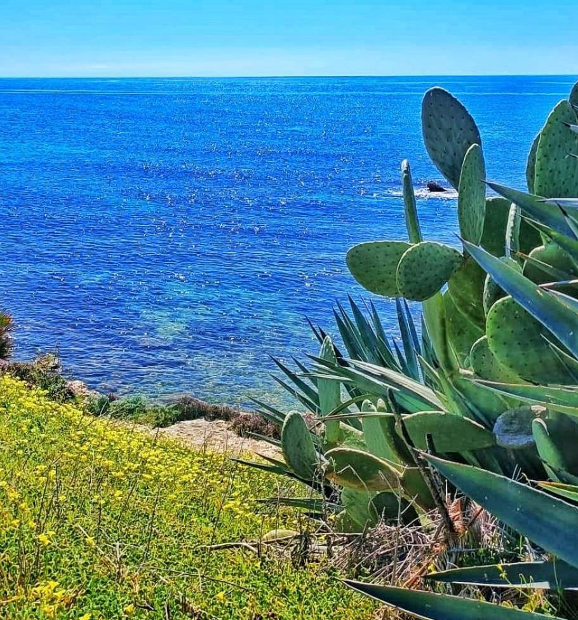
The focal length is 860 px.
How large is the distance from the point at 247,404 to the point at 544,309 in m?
11.5

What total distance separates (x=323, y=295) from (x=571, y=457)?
1797 centimetres

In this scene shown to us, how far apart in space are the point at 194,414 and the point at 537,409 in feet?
31.1

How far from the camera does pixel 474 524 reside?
3895 millimetres

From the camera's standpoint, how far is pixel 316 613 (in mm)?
3618

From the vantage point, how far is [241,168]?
187 feet

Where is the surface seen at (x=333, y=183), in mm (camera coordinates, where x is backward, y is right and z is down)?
(-47796, 2466, -7028)

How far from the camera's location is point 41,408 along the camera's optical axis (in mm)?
7843

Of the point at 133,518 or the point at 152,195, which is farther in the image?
the point at 152,195

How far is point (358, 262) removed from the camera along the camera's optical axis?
372 cm

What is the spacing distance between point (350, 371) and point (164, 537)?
138 centimetres

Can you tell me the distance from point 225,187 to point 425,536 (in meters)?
44.2

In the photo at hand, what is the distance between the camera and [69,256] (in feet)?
86.2

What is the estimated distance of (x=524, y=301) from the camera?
6.80 feet

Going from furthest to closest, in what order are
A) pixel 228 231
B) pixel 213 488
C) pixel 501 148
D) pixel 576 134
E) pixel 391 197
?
pixel 501 148
pixel 391 197
pixel 228 231
pixel 213 488
pixel 576 134

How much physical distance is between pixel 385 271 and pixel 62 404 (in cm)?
537

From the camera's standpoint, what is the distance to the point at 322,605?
367cm

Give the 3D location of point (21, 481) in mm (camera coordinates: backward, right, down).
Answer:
(-5079, -1614, 1037)

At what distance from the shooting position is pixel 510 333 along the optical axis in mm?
2846

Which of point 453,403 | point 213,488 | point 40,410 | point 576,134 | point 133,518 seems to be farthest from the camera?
point 40,410

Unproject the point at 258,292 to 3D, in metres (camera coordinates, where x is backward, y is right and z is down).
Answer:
(-21.44, -0.78, -0.44)

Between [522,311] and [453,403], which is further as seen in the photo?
[453,403]

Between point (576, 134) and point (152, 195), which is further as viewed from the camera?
point (152, 195)
